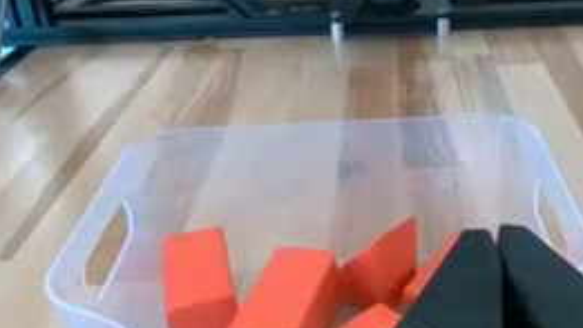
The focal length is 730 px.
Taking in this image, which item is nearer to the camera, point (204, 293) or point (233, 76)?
point (204, 293)

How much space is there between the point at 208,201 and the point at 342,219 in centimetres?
7.0

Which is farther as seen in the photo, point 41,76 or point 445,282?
point 41,76

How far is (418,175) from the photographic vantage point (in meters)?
0.37

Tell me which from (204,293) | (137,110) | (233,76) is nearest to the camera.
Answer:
(204,293)

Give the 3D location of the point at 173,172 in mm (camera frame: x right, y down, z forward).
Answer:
(-57, 4, 376)

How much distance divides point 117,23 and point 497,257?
73.5cm

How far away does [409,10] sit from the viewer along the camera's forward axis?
2.397 ft

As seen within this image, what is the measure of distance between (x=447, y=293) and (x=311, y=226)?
0.31 meters

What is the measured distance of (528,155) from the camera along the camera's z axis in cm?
33.4

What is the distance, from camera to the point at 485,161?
1.192 feet

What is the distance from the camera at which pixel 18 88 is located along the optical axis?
0.68 metres

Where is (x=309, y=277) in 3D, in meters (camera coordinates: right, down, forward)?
(0.009, 0.051, 0.331)

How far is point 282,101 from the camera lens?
0.60 metres

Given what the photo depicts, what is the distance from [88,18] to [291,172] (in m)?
0.52

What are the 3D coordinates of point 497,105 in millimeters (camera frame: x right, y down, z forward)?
(163, -46, 555)

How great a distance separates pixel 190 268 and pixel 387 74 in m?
0.34

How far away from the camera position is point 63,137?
0.58 meters

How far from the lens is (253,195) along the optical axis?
15.10 inches

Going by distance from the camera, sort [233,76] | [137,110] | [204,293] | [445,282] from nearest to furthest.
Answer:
[445,282] → [204,293] → [137,110] → [233,76]

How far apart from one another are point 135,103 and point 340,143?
30.6 cm

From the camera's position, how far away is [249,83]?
647 millimetres
